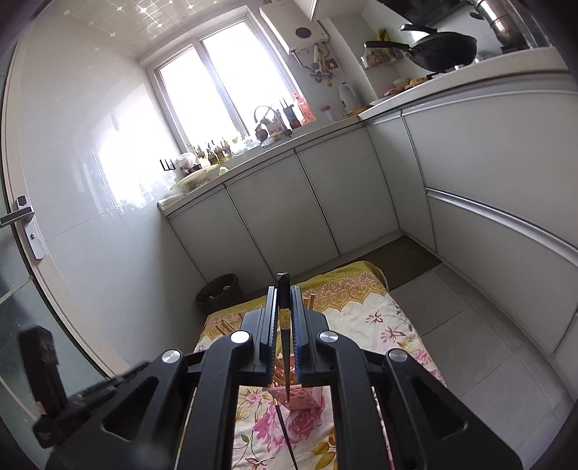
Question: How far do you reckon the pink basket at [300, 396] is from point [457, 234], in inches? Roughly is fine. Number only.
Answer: 29

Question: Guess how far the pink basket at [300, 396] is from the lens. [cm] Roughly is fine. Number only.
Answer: 32

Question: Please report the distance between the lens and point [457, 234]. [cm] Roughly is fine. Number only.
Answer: 64

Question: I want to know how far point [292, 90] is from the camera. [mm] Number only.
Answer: 1480

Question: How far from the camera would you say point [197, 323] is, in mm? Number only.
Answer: 1033

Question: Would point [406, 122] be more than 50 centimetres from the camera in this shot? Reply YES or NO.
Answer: YES

